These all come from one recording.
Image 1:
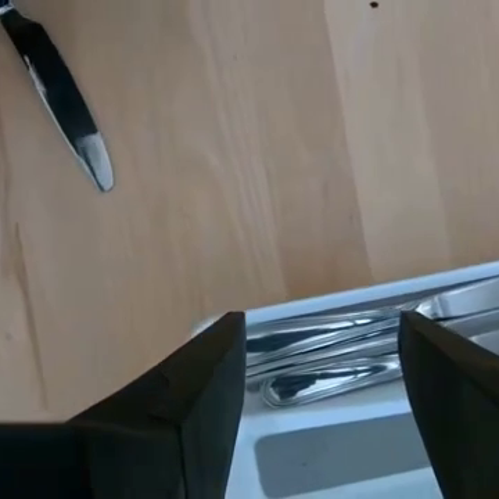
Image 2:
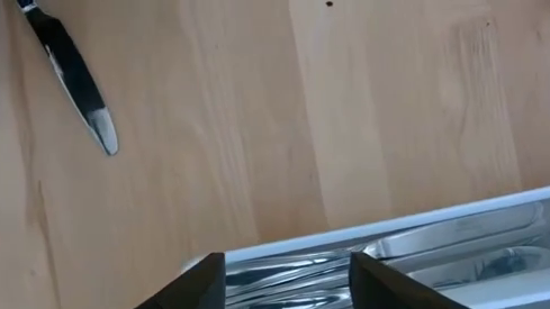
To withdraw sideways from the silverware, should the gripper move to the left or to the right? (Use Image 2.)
right

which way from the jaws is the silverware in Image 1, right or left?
left

